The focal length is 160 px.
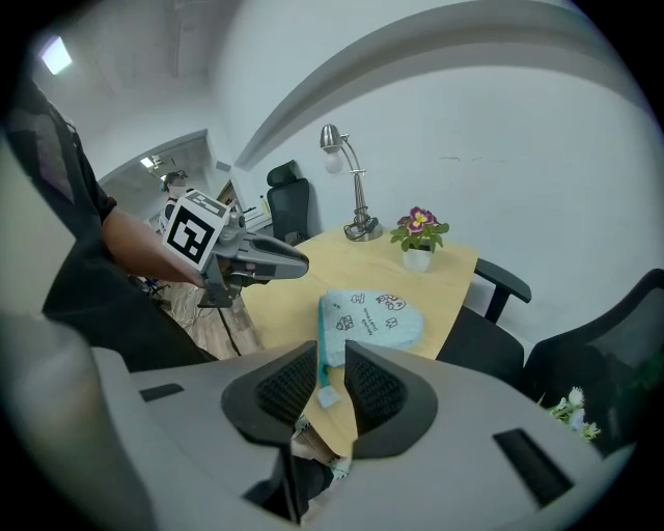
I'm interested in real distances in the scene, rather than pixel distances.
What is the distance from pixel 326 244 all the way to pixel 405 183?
466 mm

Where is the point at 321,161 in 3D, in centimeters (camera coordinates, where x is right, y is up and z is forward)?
(-6.5, 67.3, 91.2)

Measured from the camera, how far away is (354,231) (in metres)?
0.604

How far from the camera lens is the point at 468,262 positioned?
1.153 ft

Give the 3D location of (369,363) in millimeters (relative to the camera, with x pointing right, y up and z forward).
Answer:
(22, -56, 79)

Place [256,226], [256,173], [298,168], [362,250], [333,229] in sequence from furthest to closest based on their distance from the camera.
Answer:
[256,173] > [256,226] > [298,168] > [333,229] > [362,250]

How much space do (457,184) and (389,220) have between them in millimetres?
380

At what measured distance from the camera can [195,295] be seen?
199.2cm

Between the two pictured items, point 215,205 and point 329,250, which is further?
point 329,250

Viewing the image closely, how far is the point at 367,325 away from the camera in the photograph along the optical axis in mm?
229

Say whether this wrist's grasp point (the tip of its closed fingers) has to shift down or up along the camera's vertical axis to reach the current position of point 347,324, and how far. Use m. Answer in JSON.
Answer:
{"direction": "down", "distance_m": 0.043}

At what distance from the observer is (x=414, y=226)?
0.307 m

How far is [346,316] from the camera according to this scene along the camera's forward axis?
24.6 centimetres

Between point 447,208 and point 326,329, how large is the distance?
0.684 m

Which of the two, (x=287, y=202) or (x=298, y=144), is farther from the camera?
(x=287, y=202)

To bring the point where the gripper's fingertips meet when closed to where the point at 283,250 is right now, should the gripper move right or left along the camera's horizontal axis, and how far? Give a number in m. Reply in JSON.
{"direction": "left", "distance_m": 0.071}

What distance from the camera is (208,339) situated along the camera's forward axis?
4.112 feet

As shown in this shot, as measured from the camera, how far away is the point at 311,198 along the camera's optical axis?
1185mm

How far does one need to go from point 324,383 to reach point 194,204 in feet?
0.972

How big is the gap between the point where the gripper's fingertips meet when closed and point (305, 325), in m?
0.222

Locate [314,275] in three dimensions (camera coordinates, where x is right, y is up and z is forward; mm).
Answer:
(-48, -33, 458)

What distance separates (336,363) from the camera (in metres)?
0.214

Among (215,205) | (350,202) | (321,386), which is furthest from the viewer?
(350,202)

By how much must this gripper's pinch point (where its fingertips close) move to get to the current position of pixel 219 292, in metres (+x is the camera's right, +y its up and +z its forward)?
(-0.156, 0.011, 0.092)

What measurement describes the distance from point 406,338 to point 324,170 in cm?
104.9

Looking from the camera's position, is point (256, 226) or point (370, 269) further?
point (256, 226)

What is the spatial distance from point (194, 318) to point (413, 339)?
2.349 m
